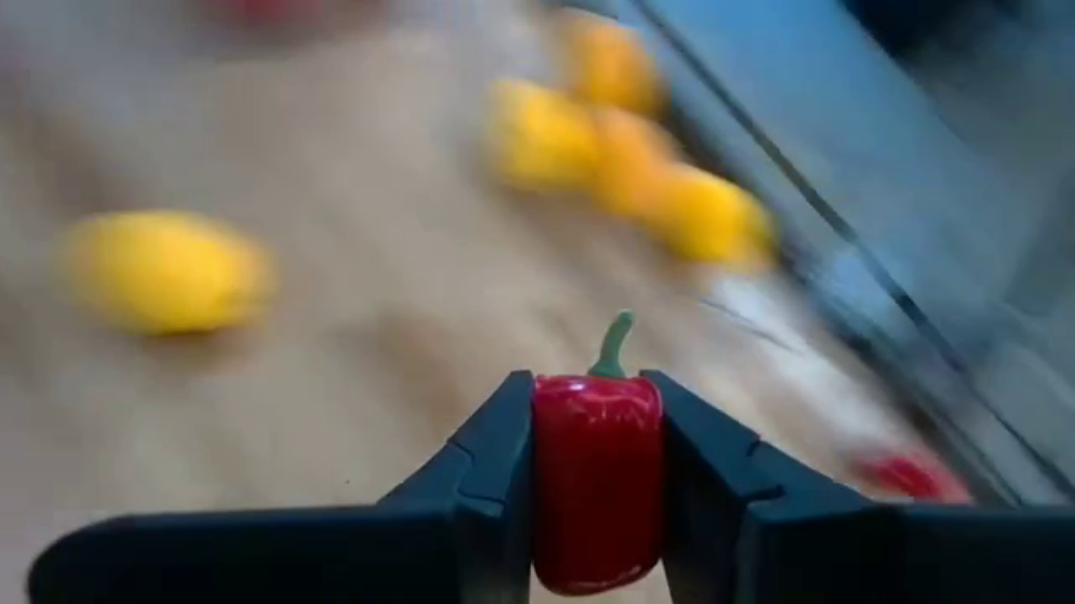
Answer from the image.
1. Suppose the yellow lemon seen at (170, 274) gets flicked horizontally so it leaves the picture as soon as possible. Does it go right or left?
left
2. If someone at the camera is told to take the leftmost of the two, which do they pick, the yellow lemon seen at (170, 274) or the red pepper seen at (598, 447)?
the yellow lemon
